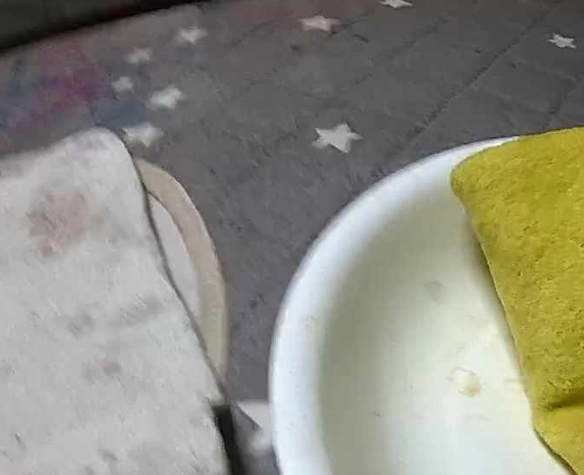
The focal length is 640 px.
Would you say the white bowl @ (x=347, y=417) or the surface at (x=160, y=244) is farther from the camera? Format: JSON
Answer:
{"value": "surface at (x=160, y=244)"}
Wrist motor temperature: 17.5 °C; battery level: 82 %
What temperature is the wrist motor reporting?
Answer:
17.5 °C
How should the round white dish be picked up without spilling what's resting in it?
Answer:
Keep it level and lift gently
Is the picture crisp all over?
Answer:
No, it's somewhat blurry
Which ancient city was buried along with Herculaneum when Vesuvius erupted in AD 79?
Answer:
Pompeii was buried along with Herculaneum in that eruption.
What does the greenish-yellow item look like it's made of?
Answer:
It looks like a soft, fuzzy fabric, similar to towelling.
